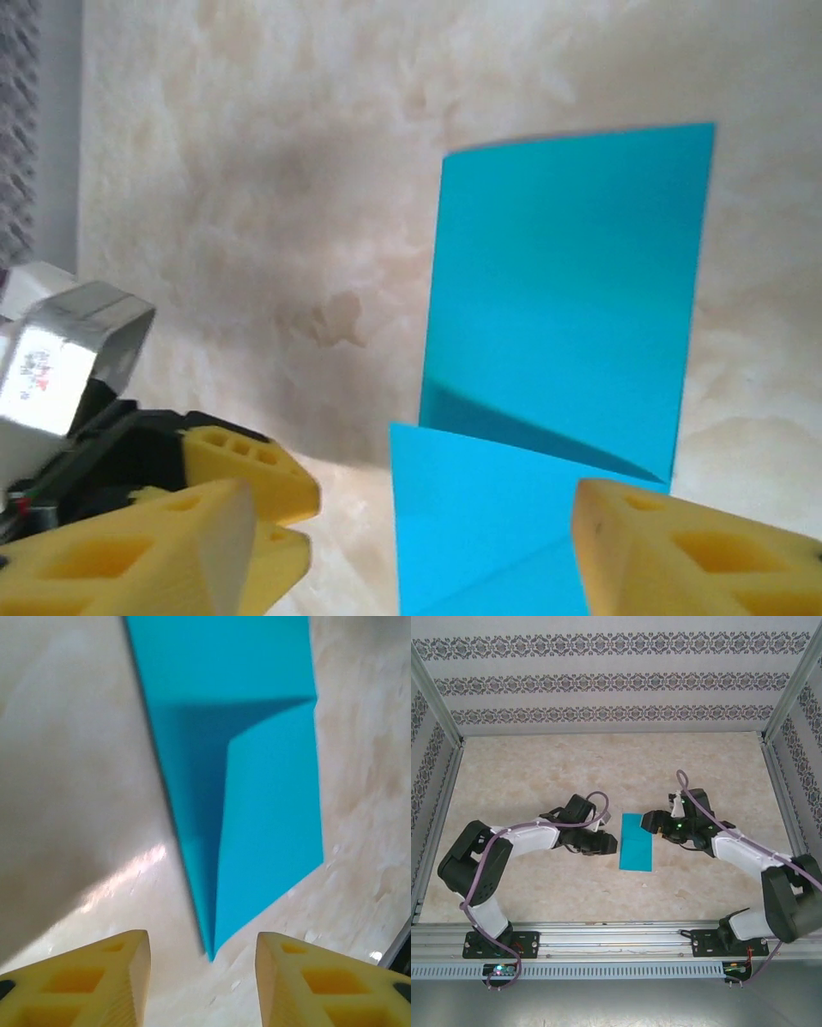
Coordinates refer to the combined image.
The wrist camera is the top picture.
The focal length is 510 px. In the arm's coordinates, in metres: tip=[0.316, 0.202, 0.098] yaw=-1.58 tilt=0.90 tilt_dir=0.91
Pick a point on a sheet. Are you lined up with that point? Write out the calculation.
Sheet: pixel (565, 282)
Spot straight below the gripper: (615, 435)
Error right in the picture ≈ -0.015 m
Error up in the picture ≈ 0.049 m
Picture right, in the arm's axes = (cos(yaw), sin(yaw)) = (cos(-1.58), sin(-1.58)) = (-0.009, -1.000)
Picture up, in the arm's axes = (-sin(yaw), cos(yaw)) = (1.000, -0.009)
Move = error right * picture right + error up * picture up = -0.015 * (-0.009, -1.000) + 0.049 * (1.000, -0.009) = (0.049, 0.015) m
Goal = tip + move = (0.316, 0.202) + (0.049, 0.015) = (0.365, 0.217) m
Distance to move = sqrt(0.049^2 + 0.015^2) = 0.051 m
Lined up (within 0.02 m)? 0.051 >= 0.02, so no
